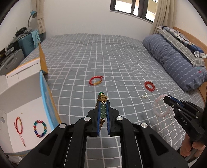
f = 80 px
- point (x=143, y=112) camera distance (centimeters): 28.3
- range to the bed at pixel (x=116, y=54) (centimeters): 66.0
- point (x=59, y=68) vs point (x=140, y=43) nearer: point (x=59, y=68)
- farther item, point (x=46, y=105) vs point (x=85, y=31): point (x=85, y=31)
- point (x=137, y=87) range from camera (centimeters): 37.8
